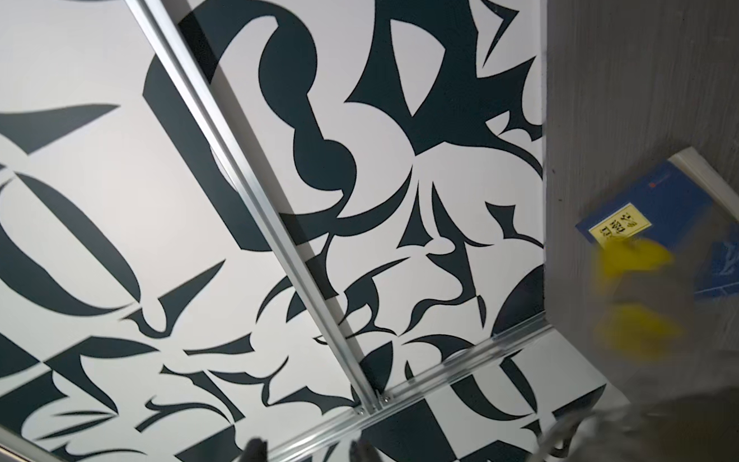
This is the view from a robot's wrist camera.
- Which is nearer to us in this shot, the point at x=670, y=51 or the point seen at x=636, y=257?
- The point at x=670, y=51
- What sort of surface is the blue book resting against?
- A plain grey surface
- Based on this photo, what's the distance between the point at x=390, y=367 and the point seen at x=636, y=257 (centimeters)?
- 46.6 cm
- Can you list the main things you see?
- Patterned sliding panels, metal rails, blue book, blurry yellow objects
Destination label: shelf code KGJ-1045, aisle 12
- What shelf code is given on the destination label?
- KGJ-1045
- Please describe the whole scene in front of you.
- Panels with a bold black and white abstract pattern fill much of the view, edged by shiny metal rails. To the right is a plain grey surface with a blue book that has a pale yellow label, and blurry yellow shapes are in front of it. Something blurred and greyish is at the bottom right corner.
